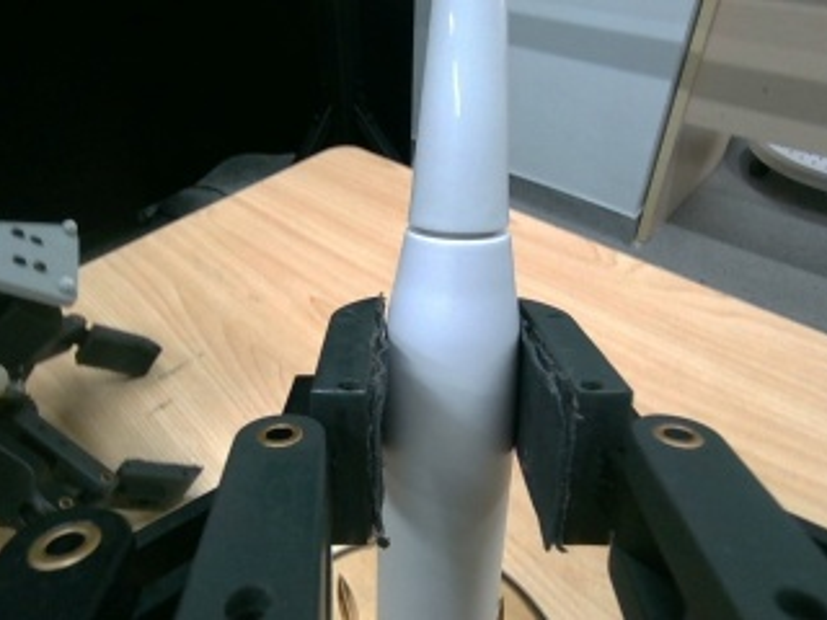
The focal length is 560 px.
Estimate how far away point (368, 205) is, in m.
0.467
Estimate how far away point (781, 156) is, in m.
1.527
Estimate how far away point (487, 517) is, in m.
0.097
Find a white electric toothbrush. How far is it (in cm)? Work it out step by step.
Position in the image: (450, 350)
Edges: (388, 307), (517, 313)
Size in pixels = sqrt((517 - 388)^2 + (313 - 307)^2) = 129 px
True size ≈ 2.1 cm
Depth = focal length * true size / size in pixels = 560 * 2.1 / 129 = 9.1 cm
